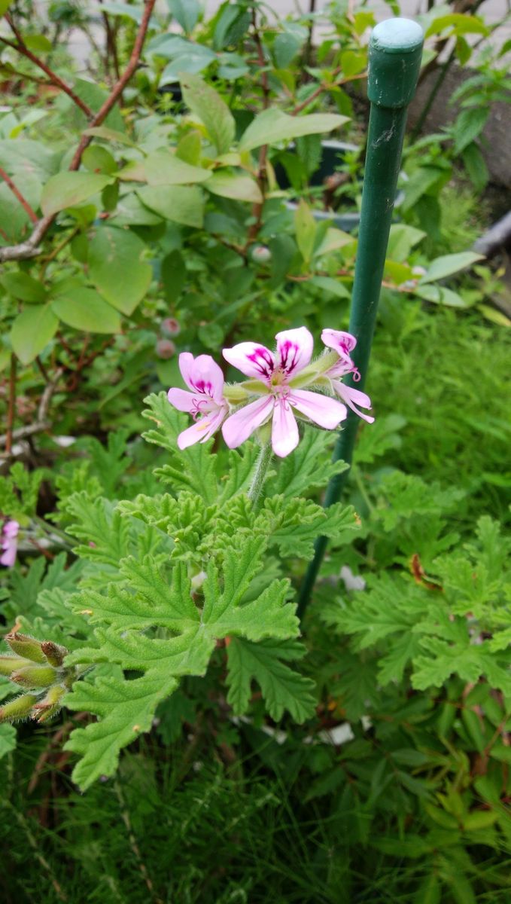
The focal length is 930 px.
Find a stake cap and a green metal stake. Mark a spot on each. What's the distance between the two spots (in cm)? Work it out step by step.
Stake cap: pixel (394, 62), depth ≈ 32.3 cm
Green metal stake: pixel (375, 217), depth ≈ 37.2 cm
Offset across the image ≈ 4.2 cm
Depth offset = 37.2 − 32.3 = 4.9 cm
Straight-line distance = √(offset across the image² + depth offset²) = √(4.2² + 4.9²) = 6.5 cm
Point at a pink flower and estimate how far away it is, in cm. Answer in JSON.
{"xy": [278, 392], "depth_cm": 33.9}
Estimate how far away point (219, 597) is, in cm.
34.8
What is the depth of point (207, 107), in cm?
51.6
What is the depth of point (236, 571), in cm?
34.5
